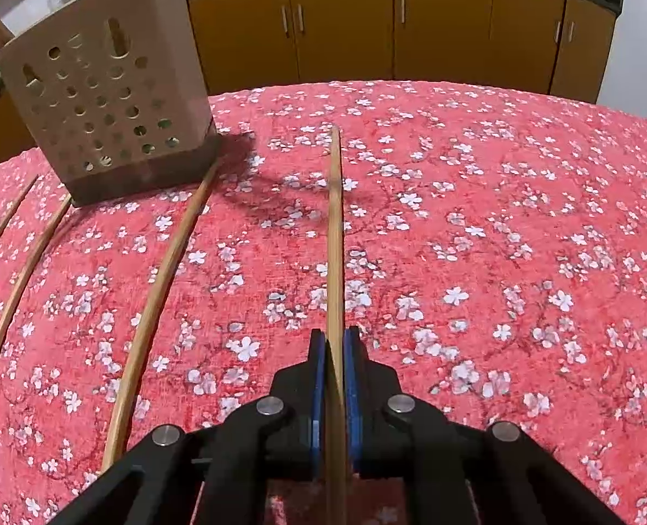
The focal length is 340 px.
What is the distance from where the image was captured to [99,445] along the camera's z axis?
0.104m

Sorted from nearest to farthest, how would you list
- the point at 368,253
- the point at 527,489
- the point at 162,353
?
the point at 527,489
the point at 162,353
the point at 368,253

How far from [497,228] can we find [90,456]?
0.226m

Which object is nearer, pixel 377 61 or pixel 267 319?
pixel 267 319

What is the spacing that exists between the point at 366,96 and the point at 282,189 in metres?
0.141

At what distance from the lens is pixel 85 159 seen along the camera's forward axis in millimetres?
182

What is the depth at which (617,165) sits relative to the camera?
200mm

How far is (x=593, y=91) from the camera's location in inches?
45.10

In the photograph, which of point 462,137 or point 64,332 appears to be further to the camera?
point 462,137

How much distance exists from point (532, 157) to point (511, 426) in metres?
0.213

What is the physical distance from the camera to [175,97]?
163 millimetres

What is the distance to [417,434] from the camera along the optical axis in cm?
6.4

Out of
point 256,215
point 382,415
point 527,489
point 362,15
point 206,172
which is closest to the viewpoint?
point 527,489

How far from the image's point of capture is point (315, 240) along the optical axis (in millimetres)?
166

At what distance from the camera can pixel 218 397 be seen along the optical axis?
11.9 centimetres

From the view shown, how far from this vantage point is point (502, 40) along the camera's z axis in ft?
3.373

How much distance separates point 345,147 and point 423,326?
0.451 ft

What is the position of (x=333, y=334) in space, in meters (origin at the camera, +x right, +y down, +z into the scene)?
(0.004, 0.028, 0.130)

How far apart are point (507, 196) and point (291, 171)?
13.3cm

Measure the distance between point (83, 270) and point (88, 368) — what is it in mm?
68

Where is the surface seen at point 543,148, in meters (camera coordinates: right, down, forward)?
(0.171, -0.088, 0.212)

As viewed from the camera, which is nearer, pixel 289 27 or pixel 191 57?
pixel 191 57

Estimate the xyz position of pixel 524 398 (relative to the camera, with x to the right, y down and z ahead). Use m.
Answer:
(0.077, 0.053, 0.106)
